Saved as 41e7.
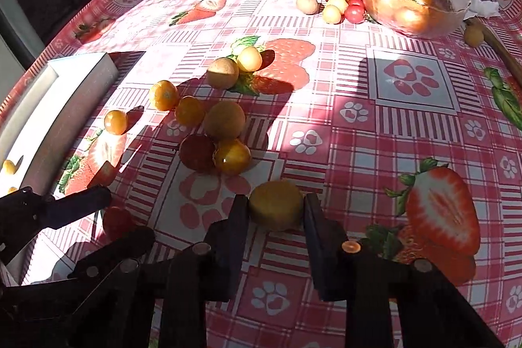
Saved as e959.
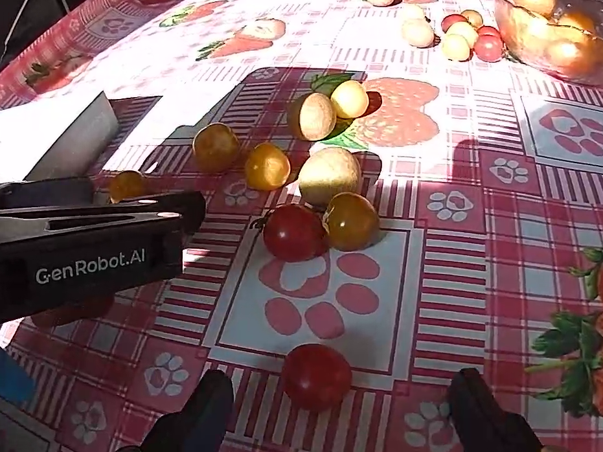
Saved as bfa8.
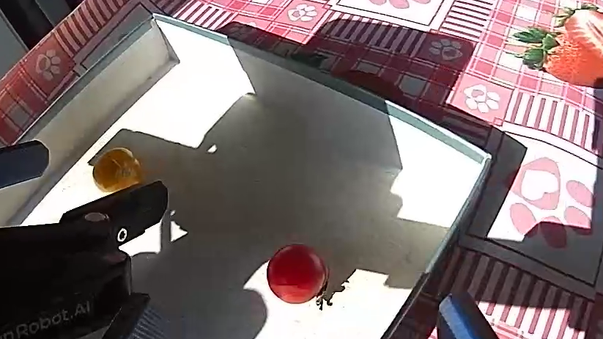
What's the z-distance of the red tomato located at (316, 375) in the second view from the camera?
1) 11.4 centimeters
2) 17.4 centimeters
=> 1
